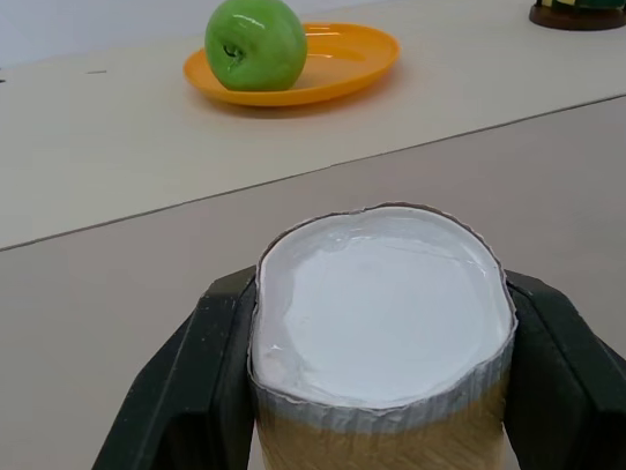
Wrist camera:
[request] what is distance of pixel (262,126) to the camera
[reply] Looks like 339 millimetres.
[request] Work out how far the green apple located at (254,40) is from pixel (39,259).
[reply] My estimate is 208 millimetres.
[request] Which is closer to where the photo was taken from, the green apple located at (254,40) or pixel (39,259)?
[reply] The nearer one is pixel (39,259).
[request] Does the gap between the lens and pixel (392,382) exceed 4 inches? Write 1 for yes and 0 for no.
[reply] 0
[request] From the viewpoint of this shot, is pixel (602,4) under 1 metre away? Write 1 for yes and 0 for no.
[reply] 1
